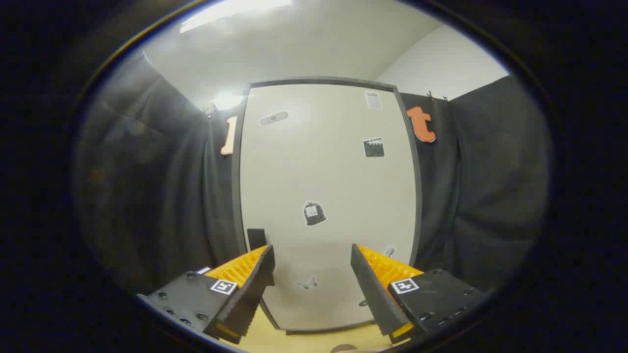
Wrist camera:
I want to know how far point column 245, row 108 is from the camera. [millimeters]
About 249 mm from the camera.
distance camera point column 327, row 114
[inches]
That's 10.5 in.
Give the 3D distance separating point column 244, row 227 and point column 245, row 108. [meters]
That's roughly 0.247 m.
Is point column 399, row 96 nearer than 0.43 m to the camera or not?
Yes
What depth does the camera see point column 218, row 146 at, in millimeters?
Around 785 mm.
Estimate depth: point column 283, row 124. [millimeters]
The camera is 256 mm from point column 283, row 124.
